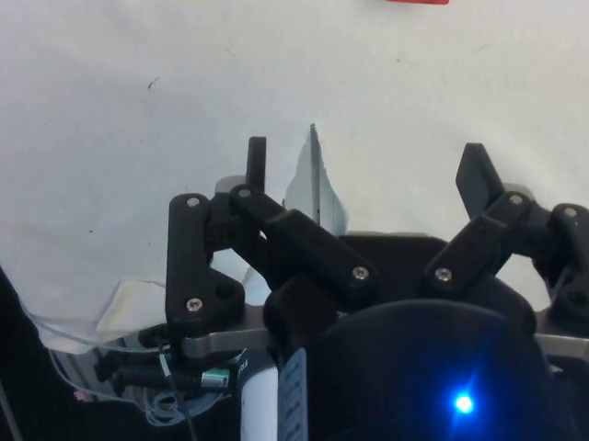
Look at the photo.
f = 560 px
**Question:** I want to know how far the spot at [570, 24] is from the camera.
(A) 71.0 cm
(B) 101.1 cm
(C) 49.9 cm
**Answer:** (C)

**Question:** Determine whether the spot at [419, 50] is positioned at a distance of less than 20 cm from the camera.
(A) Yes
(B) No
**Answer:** (B)

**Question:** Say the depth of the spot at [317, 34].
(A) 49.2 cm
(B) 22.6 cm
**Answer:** (A)

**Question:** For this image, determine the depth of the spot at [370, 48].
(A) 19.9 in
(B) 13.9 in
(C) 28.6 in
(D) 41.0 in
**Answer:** (A)

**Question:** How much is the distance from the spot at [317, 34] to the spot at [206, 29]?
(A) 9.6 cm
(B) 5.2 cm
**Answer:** (A)

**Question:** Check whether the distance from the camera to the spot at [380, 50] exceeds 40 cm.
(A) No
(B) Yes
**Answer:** (B)

